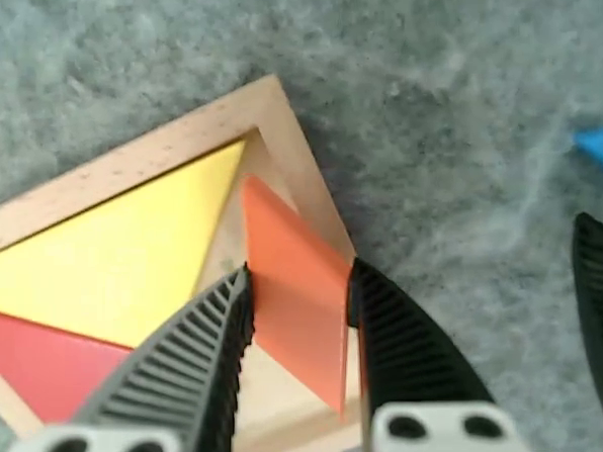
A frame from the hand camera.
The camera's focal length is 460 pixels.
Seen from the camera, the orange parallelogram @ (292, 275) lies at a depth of 12.2 cm.
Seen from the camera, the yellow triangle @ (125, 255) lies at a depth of 13.2 cm.
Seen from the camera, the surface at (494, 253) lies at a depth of 13.6 cm.
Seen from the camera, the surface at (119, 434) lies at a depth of 7.3 cm.
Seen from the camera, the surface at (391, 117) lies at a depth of 12.1 cm.
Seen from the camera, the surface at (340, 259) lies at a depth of 12.0 cm.
